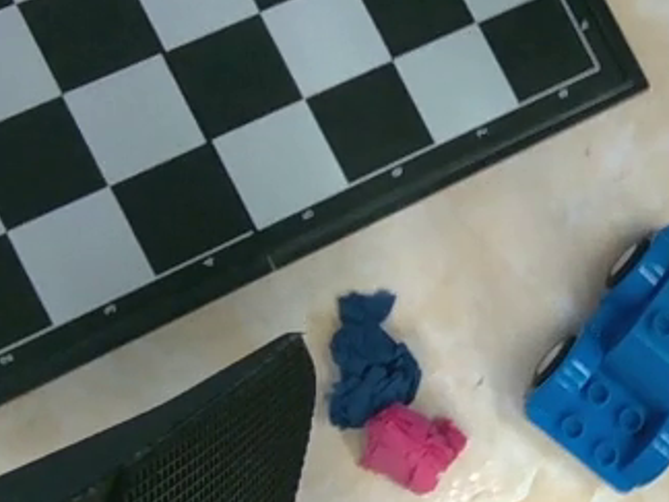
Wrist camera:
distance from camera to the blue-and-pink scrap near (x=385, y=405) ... 330 mm
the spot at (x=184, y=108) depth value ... 338 mm
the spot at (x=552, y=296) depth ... 345 mm
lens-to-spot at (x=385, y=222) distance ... 351 mm
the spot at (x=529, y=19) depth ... 337 mm
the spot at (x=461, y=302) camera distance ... 347 mm
